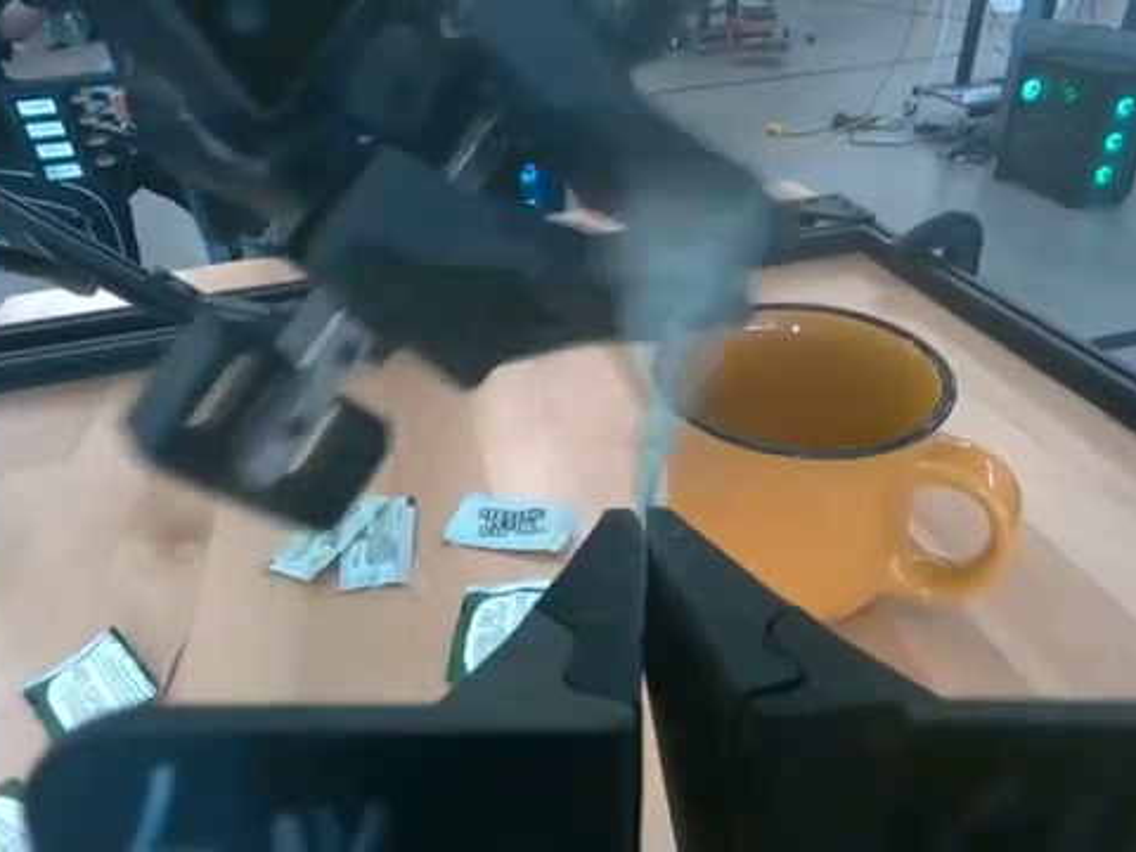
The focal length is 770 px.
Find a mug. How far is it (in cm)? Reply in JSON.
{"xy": [817, 391], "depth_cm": 33.4}
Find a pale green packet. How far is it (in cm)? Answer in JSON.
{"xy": [495, 604], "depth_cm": 33.1}
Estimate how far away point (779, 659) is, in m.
0.064
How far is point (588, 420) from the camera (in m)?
0.449
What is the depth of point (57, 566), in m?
0.370
